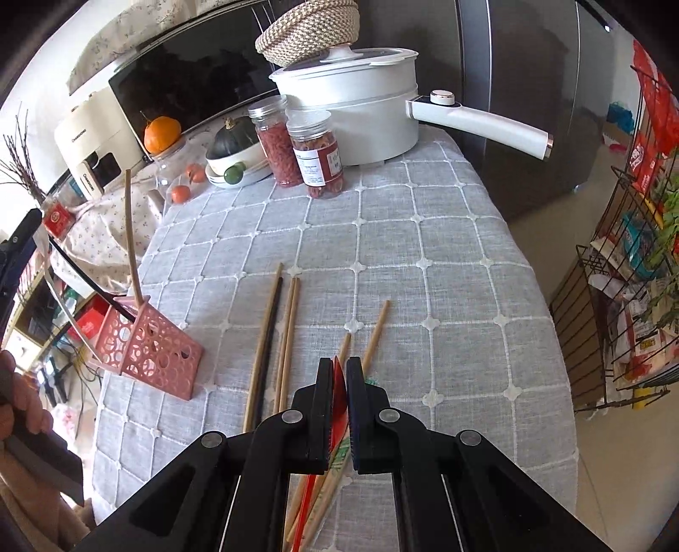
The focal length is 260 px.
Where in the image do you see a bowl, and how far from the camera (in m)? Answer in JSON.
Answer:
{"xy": [248, 159], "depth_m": 0.362}

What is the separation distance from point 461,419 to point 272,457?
0.17 m

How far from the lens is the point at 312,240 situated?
316 mm

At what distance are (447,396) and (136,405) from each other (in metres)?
0.35

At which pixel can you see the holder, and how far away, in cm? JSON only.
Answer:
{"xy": [151, 353], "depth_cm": 18.9}

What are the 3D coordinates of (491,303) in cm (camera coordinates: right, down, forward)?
(14.6, 0.5, 22.6)

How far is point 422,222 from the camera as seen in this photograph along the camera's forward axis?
29.8 cm

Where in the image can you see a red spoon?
(338,395)

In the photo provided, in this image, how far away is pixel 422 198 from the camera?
12.58 inches

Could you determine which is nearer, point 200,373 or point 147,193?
point 200,373

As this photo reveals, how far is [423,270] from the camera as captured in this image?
0.26 meters

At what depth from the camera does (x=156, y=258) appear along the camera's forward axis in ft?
1.22

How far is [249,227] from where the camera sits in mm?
354

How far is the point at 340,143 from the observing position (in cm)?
32.9

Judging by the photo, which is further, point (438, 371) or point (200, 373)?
point (200, 373)

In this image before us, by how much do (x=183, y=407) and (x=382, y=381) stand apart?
21.2 centimetres

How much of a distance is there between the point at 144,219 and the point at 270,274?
1.664 ft

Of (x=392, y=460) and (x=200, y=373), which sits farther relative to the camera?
(x=200, y=373)

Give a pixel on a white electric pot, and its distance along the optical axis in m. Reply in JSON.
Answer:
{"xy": [352, 115], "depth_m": 0.289}

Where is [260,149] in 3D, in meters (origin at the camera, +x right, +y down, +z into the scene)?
(-0.131, -0.241, 0.359)

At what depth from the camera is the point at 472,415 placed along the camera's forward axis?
179mm
